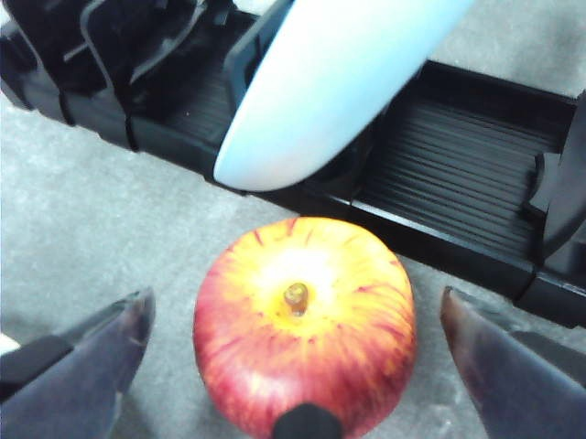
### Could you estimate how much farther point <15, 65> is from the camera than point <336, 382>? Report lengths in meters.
~0.14 metres

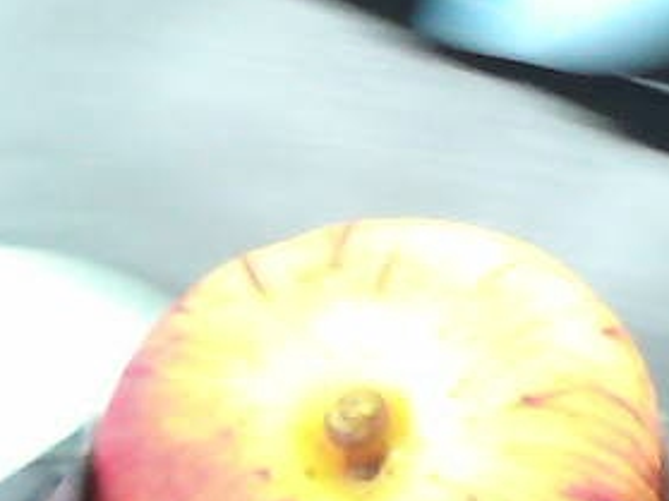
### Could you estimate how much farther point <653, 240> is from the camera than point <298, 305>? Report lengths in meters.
~0.13 metres

